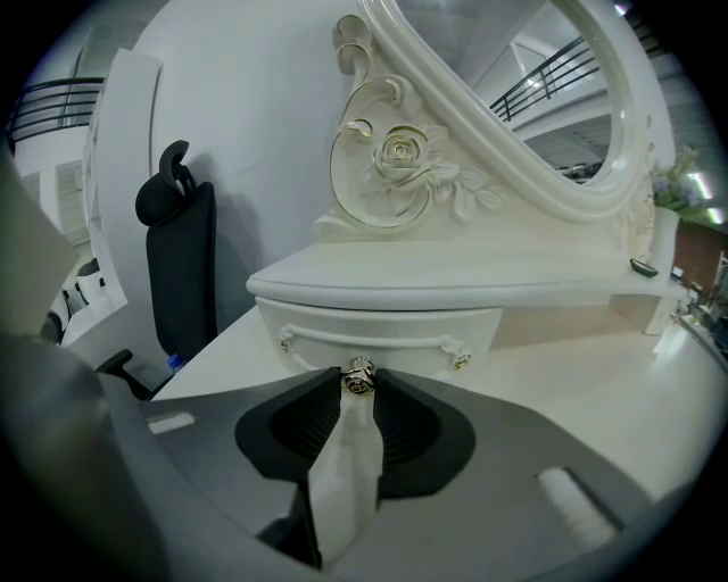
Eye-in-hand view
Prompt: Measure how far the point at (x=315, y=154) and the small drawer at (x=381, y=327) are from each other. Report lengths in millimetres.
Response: Roughly 309 millimetres.

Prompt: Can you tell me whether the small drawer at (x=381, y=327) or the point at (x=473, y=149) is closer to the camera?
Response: The small drawer at (x=381, y=327).

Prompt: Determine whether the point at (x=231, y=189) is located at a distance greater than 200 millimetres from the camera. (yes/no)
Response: Yes.

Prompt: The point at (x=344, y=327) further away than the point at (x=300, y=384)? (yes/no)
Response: Yes.

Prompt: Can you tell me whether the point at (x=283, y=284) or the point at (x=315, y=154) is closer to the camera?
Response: The point at (x=283, y=284).

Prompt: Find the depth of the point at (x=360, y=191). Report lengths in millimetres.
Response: Roughly 186 millimetres.

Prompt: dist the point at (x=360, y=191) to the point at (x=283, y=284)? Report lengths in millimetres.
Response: Roughly 141 millimetres.

